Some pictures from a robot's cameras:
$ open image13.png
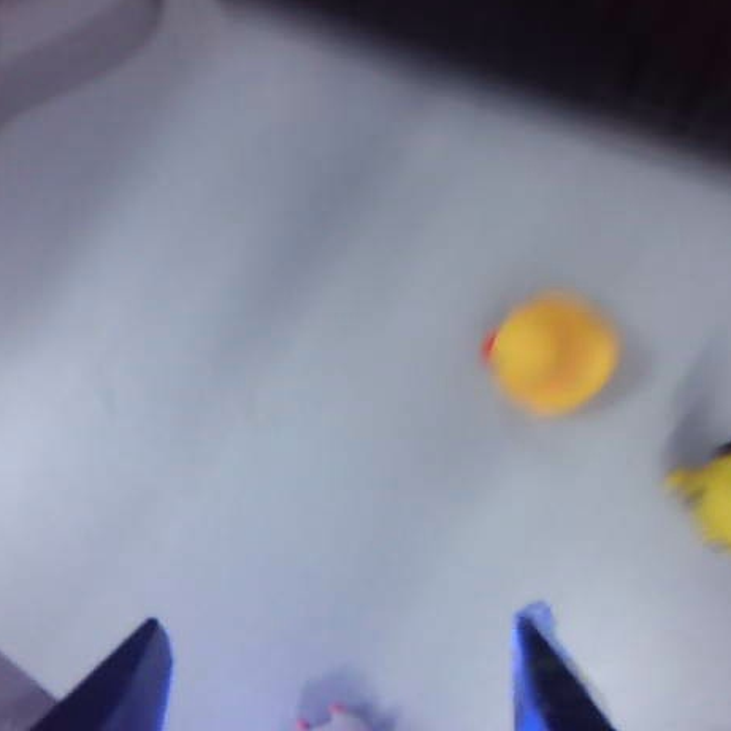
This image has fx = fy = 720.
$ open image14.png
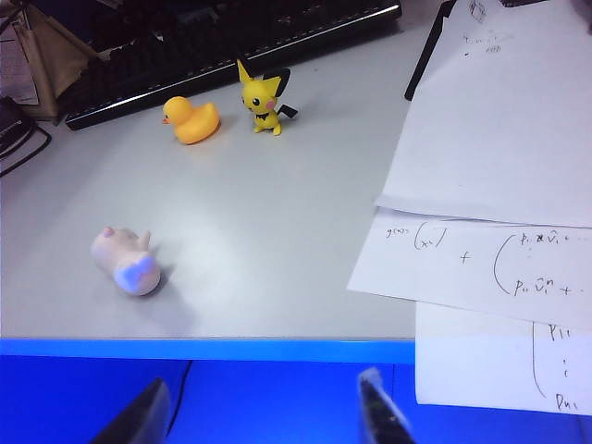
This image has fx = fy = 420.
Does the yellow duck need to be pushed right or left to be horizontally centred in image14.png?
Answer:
right
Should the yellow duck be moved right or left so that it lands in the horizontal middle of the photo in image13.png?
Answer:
left
